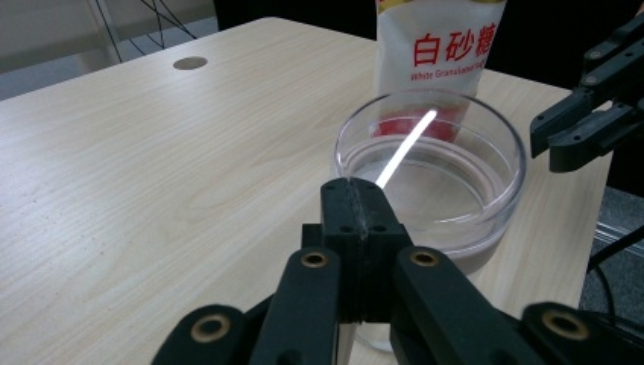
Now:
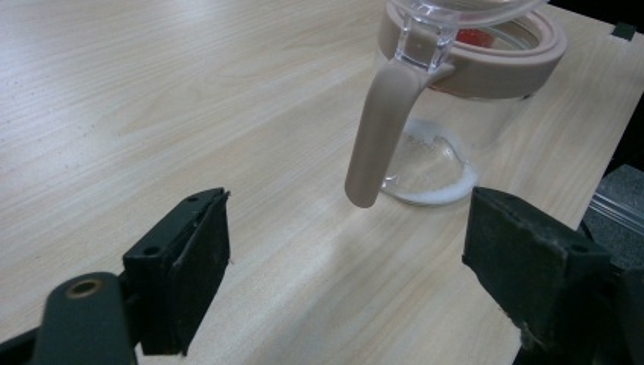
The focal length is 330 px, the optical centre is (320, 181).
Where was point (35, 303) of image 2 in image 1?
out of view
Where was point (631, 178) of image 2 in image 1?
[626, 200]
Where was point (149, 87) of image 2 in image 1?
[118, 234]
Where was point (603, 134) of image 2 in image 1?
[577, 224]
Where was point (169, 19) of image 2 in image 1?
[140, 144]
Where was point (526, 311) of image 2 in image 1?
on the gripper
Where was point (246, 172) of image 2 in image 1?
hidden
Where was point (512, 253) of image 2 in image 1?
on the gripper
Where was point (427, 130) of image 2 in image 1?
hidden
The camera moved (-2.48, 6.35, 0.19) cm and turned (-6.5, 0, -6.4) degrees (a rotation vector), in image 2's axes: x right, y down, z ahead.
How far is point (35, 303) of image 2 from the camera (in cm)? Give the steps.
In image 1: out of view, so can't triangulate
Estimated depth ≈ 13.4 cm
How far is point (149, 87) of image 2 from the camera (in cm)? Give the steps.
In image 1: (118, 234)
Lens distortion: small
Without the rotation = (118, 234) rotated by (6.5, 0, 6.4) degrees = (117, 174)
Shift in y = 174 - 87 = 87 px
Pixels from centre = 174 - 181 = -7 px
Depth = (focal length · move down - pixels from centre · move ahead) / shift = (330 · 6.35 - (-7) · 0.19) / 87 = (2095.5 - (-1.33)) / 87 = 2096.83 / 87 = 24.1 cm
